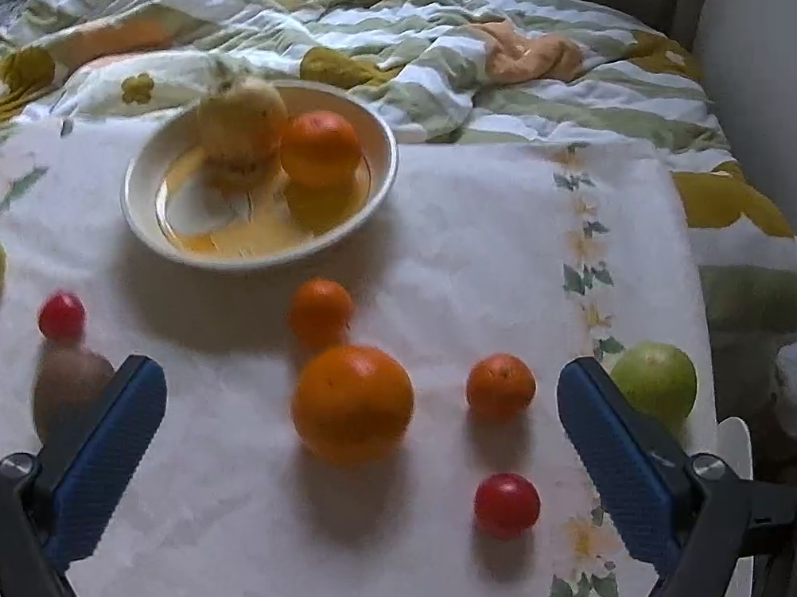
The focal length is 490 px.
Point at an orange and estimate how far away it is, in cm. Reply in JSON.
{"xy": [355, 397], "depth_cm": 20.5}
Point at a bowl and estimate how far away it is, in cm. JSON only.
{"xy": [173, 138], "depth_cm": 37.9}
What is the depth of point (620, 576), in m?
0.17
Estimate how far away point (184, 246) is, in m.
0.32
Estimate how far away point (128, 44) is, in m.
0.90
